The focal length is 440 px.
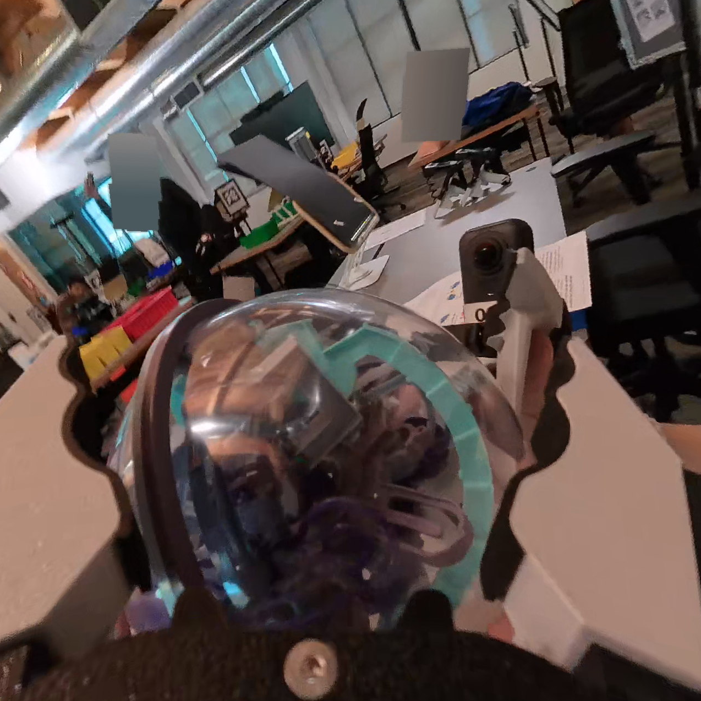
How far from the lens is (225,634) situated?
0.051 meters

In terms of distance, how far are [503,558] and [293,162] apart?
1503 mm

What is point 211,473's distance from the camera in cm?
11.3

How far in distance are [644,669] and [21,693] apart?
0.240ft

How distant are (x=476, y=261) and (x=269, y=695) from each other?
293 mm

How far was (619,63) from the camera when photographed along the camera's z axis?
8.709ft

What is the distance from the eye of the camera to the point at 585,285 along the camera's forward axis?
752mm

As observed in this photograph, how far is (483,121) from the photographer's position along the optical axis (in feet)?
8.524

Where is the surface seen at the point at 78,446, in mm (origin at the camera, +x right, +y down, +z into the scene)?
(-54, 19, 82)

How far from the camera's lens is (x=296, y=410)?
0.130 m

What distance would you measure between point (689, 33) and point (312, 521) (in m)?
0.753

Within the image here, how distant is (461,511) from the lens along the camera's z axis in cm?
13.3

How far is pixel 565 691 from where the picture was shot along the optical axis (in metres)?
0.049

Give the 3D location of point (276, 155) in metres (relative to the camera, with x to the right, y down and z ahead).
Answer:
(-0.244, -0.612, 1.399)

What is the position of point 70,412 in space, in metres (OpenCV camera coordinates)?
(-0.059, 0.013, 0.088)

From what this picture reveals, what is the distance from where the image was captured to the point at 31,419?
3.36 inches
